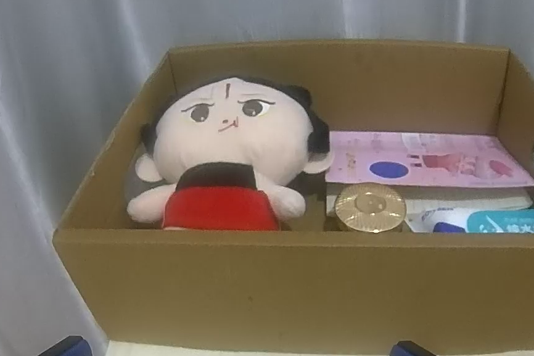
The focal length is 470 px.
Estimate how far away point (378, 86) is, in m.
0.452
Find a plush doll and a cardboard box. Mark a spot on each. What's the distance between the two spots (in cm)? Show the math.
Plush doll: at (226, 147), depth ≈ 36.3 cm
Cardboard box: at (301, 289), depth ≈ 27.8 cm
Difference in the image plane ≈ 11.3 cm
Depth difference = 36.3 − 27.8 = 8.5 cm
Straight-line distance = √(difference in the image plane² + depth difference²) = √(11.3² + 8.5²) = 14.1 cm
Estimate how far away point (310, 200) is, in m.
0.384
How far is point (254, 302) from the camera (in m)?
0.293
